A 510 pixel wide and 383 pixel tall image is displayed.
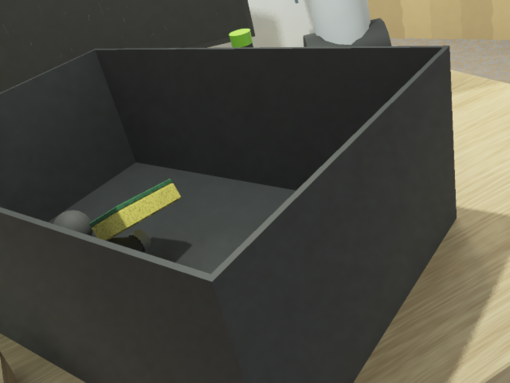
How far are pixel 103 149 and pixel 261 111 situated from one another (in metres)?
0.340

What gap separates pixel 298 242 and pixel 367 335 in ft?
0.578

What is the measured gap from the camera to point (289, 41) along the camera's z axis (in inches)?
56.09

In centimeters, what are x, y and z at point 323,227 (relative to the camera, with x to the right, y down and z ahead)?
(5.3, 2.8, 42.5)

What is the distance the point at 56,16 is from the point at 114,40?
0.109m

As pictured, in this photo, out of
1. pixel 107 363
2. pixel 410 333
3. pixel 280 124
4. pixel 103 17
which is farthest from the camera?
pixel 103 17

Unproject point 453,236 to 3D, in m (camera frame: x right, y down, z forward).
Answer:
(0.236, 0.054, 0.661)

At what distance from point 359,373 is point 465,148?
446mm

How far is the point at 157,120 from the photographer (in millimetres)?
934

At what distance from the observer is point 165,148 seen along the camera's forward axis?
37.87 inches

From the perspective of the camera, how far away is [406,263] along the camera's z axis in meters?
0.575

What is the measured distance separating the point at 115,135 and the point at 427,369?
2.247 ft

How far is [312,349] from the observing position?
440 millimetres

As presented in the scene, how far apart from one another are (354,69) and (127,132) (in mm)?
491

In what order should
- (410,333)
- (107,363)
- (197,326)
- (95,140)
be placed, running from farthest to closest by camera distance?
(95,140), (410,333), (107,363), (197,326)

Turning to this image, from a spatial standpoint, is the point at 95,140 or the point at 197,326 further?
the point at 95,140

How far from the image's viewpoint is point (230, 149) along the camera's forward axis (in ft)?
2.831

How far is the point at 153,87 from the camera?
894 mm

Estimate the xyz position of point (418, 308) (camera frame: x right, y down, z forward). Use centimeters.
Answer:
(17.0, 12.1, 57.4)

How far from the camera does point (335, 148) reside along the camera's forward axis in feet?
2.423

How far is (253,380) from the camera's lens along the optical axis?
378 millimetres

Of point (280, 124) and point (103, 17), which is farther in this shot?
point (103, 17)
